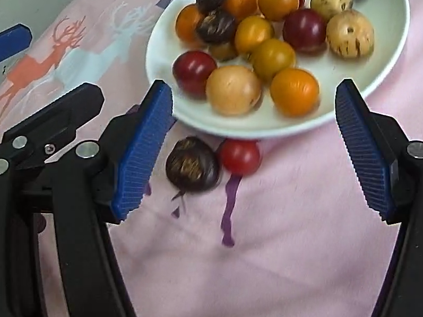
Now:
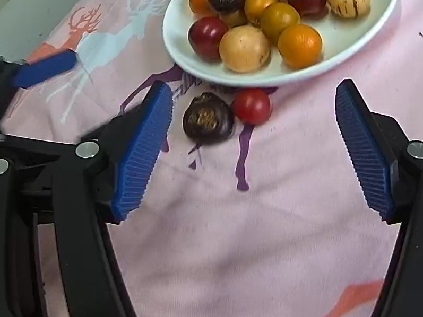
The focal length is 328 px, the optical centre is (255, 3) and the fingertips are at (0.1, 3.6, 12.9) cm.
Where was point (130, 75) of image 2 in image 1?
[112, 102]
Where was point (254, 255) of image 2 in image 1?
[239, 314]
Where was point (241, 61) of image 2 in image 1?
[229, 104]
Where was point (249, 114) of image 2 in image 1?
[236, 164]
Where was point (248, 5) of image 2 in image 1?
[239, 38]
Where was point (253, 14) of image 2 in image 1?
[244, 48]
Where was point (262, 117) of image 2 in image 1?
[251, 168]
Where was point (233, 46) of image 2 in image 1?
[220, 88]
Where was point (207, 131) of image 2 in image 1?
[191, 180]
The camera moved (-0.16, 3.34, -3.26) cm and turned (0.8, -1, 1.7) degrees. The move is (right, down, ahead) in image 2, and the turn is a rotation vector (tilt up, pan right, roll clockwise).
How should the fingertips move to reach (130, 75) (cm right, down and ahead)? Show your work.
Match in image 1: (112, 102)
Lens distortion: too large to triangulate
Depth by eye: about 35.1 cm
Right of the camera: about -14.3 cm
Down from the camera: about 8.3 cm
From the fingertips = (right, down, depth) - fingertips = (-14.3, 8.3, 35.1) - (0.1, 3.6, 12.9) = (-14.4, 4.7, 22.2) cm
Between the fingers? no
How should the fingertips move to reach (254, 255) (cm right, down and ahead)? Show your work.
Match in image 1: (239, 314)
Lens distortion: too large to triangulate
Depth by eye: about 16.3 cm
Right of the camera: about -0.1 cm
Down from the camera: about 16.1 cm
From the fingertips = (right, down, depth) - fingertips = (-0.1, 16.1, 16.3) - (0.1, 3.6, 12.9) = (-0.2, 12.5, 3.4) cm
Between the fingers? no
